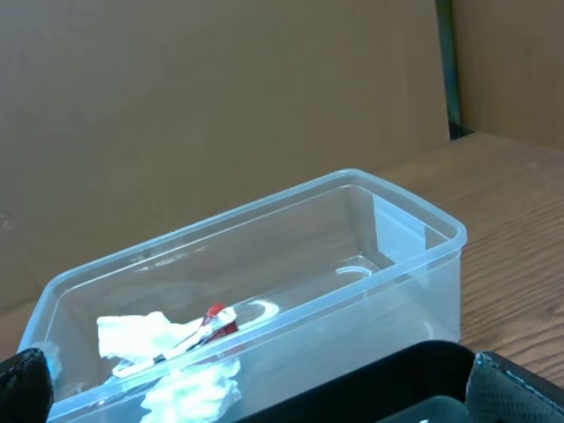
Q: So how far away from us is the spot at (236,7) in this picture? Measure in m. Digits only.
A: 0.553
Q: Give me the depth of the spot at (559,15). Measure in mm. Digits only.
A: 529
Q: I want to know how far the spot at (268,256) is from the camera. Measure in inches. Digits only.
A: 17.9
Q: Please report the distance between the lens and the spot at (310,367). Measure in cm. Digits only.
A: 29.4
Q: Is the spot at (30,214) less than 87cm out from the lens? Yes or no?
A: Yes
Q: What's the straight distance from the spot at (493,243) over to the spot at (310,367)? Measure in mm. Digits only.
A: 254
